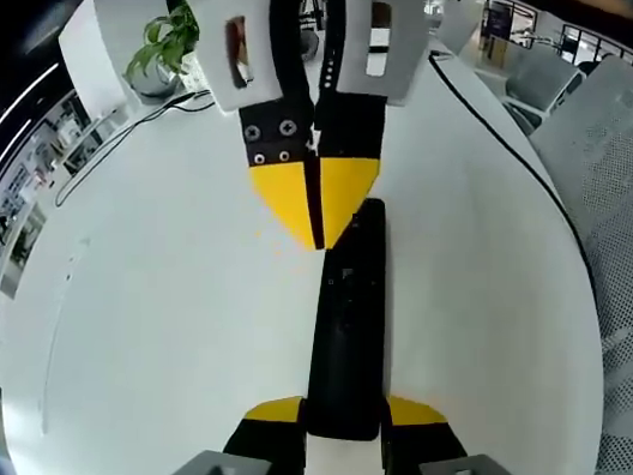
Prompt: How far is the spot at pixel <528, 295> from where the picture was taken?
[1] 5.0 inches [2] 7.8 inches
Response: [1] 5.0 inches

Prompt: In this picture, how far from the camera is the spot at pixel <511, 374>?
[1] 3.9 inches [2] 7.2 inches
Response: [1] 3.9 inches

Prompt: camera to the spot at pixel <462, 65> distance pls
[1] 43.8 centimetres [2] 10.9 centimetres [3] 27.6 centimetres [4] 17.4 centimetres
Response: [1] 43.8 centimetres

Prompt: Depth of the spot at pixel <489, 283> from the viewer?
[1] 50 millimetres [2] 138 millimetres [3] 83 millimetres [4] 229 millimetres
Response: [2] 138 millimetres

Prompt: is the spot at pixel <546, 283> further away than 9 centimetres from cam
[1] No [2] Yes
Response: [2] Yes

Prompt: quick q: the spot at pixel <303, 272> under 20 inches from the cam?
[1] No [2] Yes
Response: [2] Yes

